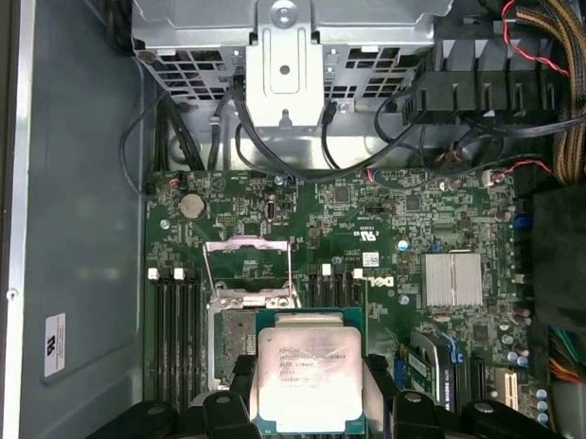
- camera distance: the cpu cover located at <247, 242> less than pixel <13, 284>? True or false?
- False
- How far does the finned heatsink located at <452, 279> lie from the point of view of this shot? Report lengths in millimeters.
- 294 millimeters
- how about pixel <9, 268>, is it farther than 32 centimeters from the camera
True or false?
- False
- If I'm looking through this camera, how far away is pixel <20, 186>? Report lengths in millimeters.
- 161 millimeters
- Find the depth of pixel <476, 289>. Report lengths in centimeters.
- 29.3 centimeters
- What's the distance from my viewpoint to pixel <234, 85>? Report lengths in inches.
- 9.9 inches
